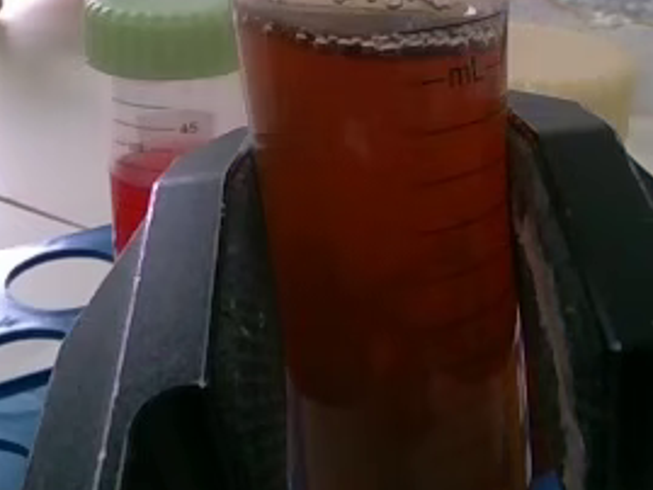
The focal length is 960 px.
Question: Depth estimate for pixel x=603, y=1, please. Tell me briefly.
Answer: 459 millimetres or so.

Question: What's the distance to pixel x=241, y=226 from the camera position? Tell me briefly.
Answer: Somewhere near 83 millimetres.

Question: Please give distance of pixel x=484, y=297 from pixel x=603, y=1. Tell me briefly.
Answer: 408 millimetres

Question: How far from the camera would you say pixel x=479, y=462 is? Tell me briefly.
Answer: Around 96 millimetres.

Question: Pixel x=42, y=204 or pixel x=486, y=285, farther from camera? Answer in a sentence.
Answer: Pixel x=42, y=204 lies farther out.

Question: Estimate the camera's range to pixel x=486, y=241. Answer in a sentence.
Answer: Pixel x=486, y=241 sits about 87 millimetres away.

Question: I'd like the distance from the camera to pixel x=484, y=297. Tell me briefly.
Answer: Estimated at 89 millimetres.

